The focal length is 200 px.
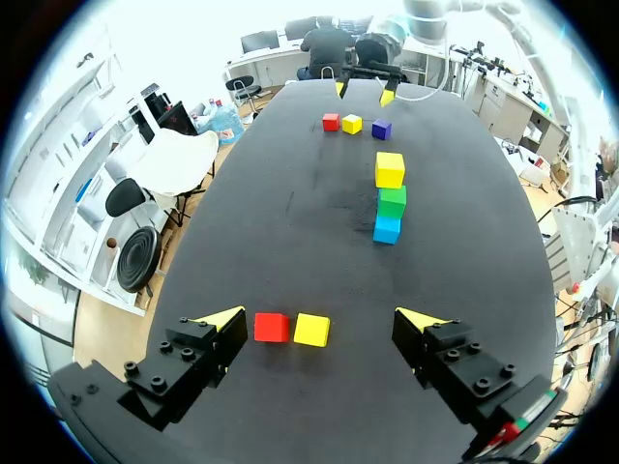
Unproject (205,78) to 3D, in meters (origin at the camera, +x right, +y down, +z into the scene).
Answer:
(-1.355, -1.885, 1.590)

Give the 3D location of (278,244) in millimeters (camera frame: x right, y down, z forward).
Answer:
(-56, 10, 277)

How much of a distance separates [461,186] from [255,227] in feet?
1.178

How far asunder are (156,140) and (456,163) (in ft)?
5.148

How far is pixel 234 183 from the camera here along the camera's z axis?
35.3 centimetres

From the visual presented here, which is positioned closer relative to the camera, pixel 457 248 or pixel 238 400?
pixel 238 400

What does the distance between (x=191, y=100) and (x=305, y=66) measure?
1799 mm

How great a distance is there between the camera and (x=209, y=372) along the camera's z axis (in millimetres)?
58

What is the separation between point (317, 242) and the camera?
0.271 meters

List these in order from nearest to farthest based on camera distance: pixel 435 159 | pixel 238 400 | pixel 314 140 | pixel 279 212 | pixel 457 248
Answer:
pixel 238 400 → pixel 457 248 → pixel 279 212 → pixel 435 159 → pixel 314 140

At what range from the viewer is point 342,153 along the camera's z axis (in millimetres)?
357

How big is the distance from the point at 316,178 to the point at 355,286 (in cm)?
18.9

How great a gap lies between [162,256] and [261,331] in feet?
4.798

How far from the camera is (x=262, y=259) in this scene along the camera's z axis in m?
0.267

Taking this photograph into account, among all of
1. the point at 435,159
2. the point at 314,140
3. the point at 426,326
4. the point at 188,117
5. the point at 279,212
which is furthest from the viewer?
the point at 188,117

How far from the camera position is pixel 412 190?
296 millimetres

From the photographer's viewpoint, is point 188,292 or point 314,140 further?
point 314,140

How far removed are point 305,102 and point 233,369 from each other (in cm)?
63.2

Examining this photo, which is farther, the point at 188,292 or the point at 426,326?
the point at 188,292

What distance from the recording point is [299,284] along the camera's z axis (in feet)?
0.804

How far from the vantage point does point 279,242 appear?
0.278 metres

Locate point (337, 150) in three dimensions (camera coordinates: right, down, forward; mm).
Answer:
(34, -164, 363)

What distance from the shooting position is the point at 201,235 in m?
0.302
